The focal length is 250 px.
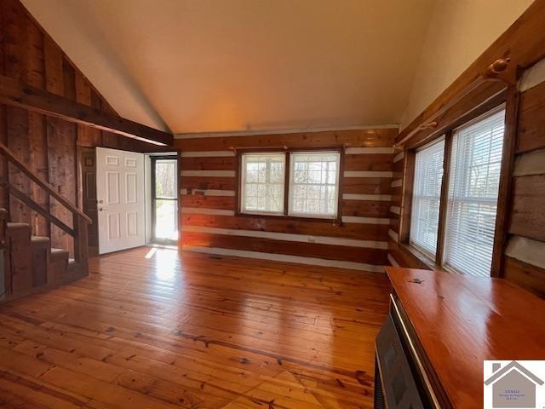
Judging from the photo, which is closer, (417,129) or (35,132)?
(417,129)

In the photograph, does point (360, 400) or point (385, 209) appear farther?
point (385, 209)

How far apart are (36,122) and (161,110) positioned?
5.60 ft

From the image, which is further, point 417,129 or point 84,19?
point 84,19

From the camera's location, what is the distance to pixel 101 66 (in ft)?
12.4

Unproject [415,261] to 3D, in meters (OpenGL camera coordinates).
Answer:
(1.45, -0.58, -2.57)

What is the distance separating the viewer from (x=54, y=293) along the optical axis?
299 centimetres

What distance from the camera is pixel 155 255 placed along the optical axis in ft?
15.6

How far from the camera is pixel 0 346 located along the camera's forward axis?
198 centimetres

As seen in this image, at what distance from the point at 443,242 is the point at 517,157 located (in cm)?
115

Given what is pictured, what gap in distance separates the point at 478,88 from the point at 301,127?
279cm

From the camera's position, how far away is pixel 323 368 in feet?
6.00

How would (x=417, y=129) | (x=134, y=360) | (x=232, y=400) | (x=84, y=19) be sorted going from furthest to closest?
(x=84, y=19)
(x=417, y=129)
(x=134, y=360)
(x=232, y=400)

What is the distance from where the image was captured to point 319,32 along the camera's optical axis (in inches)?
111

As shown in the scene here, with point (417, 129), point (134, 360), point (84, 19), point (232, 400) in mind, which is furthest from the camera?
point (84, 19)

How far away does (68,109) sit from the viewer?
9.95ft

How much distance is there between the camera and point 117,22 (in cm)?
312

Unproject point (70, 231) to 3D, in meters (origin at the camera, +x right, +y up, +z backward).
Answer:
(-2.72, -0.36, -3.39)

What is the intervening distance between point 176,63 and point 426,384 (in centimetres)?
410

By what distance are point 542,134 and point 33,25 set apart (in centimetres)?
550

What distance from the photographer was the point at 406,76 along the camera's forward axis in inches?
123

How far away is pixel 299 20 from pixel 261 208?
284 centimetres

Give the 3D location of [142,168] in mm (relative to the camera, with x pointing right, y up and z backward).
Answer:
(-2717, 757, -5285)
